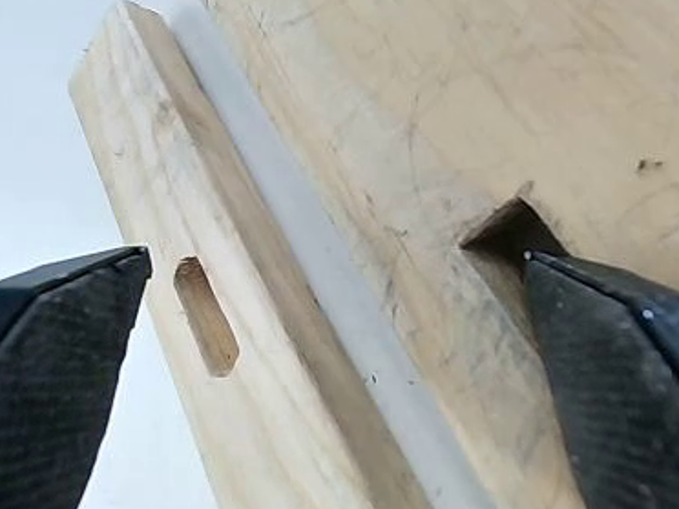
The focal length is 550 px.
[request] Estimate the distance that separates the spot at pixel (522, 254) and the spot at pixel (561, 425). (Unit: inches) Leave out the unit.
[reply] 1.2
[request] I'd like the distance from the camera to the spot at pixel (190, 358). (Unit: inches) Leave out the unit.
[reply] 5.2
[request] Estimate how far from the lens the spot at pixel (561, 425) is. (Unit: inches) Leave out the unit.
[reply] 3.3
[request] How far would I have to move to get from the spot at pixel (617, 311) to the spot at pixel (190, 358) in a straight line (inches)? Leave out the unit.
[reply] 3.8
